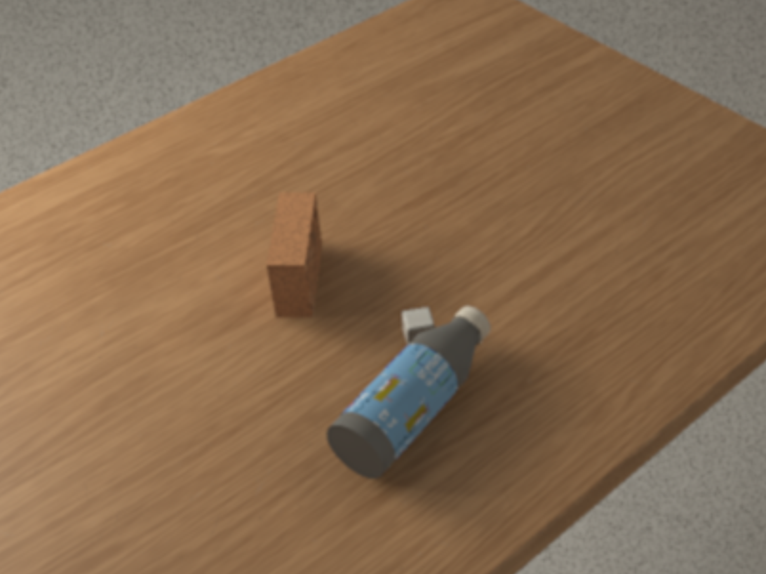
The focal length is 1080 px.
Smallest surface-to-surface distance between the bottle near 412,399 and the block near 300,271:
10.6 cm
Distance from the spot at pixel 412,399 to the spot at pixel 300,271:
16.3 cm
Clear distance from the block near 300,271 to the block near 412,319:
7.9 cm
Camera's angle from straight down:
47 degrees
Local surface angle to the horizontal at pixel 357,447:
89 degrees
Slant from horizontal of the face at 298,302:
90 degrees
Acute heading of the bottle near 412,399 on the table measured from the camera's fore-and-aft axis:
39 degrees
